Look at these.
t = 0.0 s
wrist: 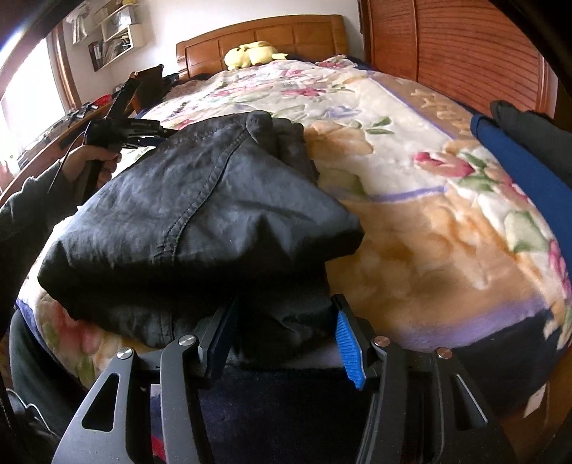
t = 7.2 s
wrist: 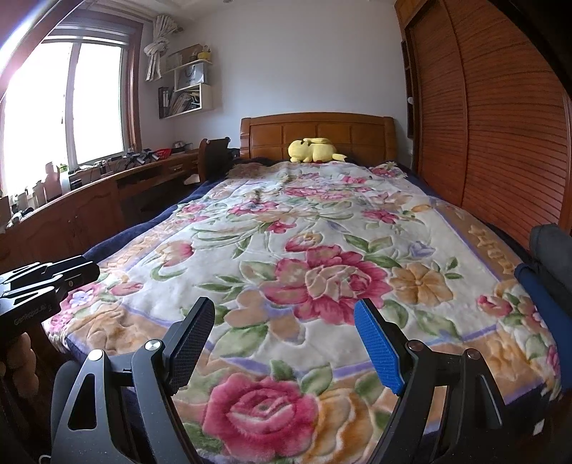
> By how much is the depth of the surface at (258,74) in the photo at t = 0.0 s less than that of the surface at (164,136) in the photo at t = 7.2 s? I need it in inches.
34.3 in
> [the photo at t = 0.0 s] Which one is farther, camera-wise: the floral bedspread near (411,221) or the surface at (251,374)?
The floral bedspread near (411,221)
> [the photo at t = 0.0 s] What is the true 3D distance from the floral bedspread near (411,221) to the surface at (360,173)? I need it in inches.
4.0 in
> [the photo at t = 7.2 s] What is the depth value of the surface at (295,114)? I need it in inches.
71.5 in
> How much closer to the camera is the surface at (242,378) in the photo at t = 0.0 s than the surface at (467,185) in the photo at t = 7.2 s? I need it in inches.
19.1 in
